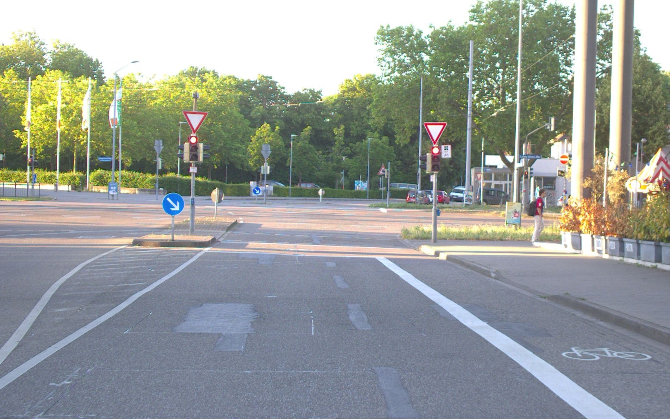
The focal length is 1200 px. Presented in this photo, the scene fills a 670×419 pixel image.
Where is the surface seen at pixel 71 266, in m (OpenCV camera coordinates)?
(-5.09, 1.18, 23.28)

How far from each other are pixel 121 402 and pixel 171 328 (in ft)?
15.0

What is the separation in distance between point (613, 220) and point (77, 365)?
20.2 metres

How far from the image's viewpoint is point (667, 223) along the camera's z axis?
23.8 m

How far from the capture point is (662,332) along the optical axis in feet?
40.1

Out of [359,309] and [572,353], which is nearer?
[572,353]

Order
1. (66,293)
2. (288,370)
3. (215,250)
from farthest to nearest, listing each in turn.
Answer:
(215,250) → (66,293) → (288,370)

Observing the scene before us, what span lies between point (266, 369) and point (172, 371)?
783 millimetres

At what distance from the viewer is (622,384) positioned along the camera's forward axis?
9.51 meters

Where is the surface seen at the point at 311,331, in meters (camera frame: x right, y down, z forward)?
(-0.23, 1.37, 13.05)

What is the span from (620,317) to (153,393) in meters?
6.86

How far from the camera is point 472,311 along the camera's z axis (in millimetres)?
15333

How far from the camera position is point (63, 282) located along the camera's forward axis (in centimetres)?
1902

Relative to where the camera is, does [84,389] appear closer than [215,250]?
Yes

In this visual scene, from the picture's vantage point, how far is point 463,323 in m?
14.0

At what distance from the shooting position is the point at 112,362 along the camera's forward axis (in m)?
10.4

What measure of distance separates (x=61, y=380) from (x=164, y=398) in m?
1.19

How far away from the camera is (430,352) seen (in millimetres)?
11320

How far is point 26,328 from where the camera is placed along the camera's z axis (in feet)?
42.5

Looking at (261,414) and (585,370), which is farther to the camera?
(585,370)

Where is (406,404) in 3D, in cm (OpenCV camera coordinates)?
(53, 143, 865)

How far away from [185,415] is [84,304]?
25.7 feet

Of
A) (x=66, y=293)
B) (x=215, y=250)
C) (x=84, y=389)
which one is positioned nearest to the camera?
(x=84, y=389)
